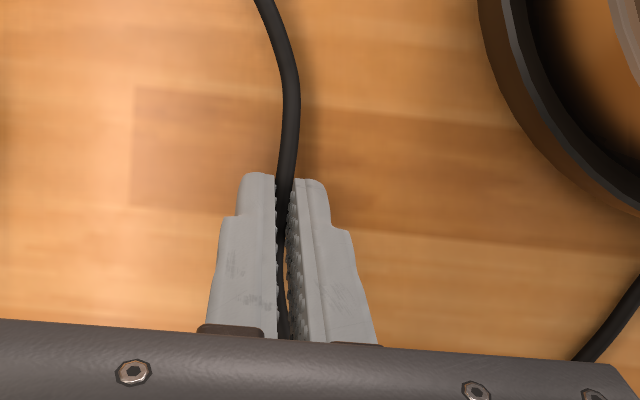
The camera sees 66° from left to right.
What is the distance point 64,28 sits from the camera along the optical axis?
16.6 cm

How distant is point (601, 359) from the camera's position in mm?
189

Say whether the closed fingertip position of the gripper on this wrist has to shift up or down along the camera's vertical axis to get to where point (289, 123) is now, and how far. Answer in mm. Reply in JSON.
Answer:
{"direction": "up", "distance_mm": 25}

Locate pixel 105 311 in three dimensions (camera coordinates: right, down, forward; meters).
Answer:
(-0.079, 0.041, 0.182)

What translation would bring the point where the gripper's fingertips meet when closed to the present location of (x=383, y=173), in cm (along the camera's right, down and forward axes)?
(3.6, -1.0, 1.2)

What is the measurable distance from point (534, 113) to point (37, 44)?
0.165 metres

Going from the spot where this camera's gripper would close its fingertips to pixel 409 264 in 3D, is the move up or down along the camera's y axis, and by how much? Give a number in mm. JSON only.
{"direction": "down", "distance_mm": 23}

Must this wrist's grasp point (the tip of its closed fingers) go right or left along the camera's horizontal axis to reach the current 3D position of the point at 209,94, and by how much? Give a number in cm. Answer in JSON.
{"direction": "left", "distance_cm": 2.5}

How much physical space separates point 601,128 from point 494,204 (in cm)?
4.5

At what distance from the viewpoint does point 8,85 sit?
168mm

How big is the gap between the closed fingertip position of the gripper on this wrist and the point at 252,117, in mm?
32

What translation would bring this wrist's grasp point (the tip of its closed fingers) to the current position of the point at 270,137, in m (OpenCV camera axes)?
(-0.004, -0.023, 0.009)

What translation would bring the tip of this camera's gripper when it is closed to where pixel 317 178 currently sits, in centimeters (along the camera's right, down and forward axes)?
(1.2, -0.8, 1.1)

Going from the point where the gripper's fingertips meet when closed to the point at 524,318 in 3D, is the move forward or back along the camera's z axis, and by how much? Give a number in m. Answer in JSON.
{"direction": "forward", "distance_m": 0.021}

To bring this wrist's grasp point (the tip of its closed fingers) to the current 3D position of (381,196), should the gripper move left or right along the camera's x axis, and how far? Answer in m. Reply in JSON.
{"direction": "right", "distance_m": 0.035}

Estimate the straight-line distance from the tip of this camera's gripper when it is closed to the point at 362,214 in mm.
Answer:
32

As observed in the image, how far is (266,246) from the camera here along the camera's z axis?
123 mm

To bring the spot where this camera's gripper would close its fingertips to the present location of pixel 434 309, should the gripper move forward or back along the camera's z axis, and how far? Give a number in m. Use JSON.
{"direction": "forward", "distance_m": 0.020}

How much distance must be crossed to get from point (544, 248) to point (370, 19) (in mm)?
104

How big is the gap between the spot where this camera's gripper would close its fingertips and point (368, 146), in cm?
3.8
